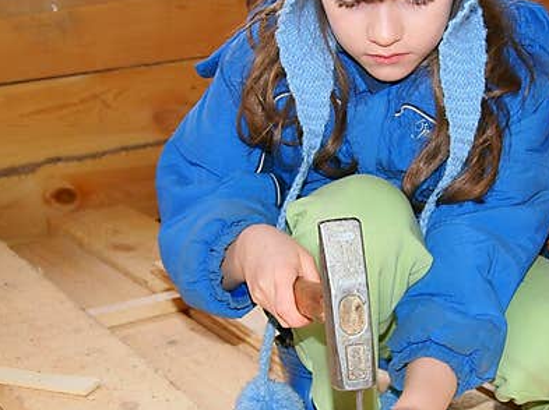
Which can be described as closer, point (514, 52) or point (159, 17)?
point (514, 52)

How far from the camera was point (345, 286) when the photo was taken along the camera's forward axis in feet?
3.77

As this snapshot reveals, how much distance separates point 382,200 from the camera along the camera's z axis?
1.54 meters

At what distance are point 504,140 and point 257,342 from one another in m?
0.67

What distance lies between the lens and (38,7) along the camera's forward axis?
8.87 feet

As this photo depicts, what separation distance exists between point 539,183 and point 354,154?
272mm

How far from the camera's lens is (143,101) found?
2.85m

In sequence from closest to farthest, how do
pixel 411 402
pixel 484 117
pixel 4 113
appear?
pixel 411 402, pixel 484 117, pixel 4 113

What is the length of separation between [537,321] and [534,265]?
0.49ft

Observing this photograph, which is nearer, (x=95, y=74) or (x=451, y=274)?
(x=451, y=274)

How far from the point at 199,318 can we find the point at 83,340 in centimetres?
28

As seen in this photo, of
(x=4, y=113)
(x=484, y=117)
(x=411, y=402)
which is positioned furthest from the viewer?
(x=4, y=113)

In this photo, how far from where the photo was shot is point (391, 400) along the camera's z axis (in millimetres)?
1770

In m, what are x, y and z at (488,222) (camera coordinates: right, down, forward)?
(0.29, 0.02, 1.63)

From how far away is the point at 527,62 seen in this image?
1706 mm

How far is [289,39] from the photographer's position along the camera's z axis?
1.63 meters

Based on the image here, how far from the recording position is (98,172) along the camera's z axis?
2.85 meters

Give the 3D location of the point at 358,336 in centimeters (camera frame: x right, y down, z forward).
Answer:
(8, 13, 117)

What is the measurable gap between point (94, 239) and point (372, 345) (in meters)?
1.62

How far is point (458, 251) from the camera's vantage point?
157cm

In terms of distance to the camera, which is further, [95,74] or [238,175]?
[95,74]

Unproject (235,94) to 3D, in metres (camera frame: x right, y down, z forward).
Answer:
(-0.05, -0.16, 1.74)

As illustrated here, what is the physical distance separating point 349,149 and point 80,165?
3.97 ft
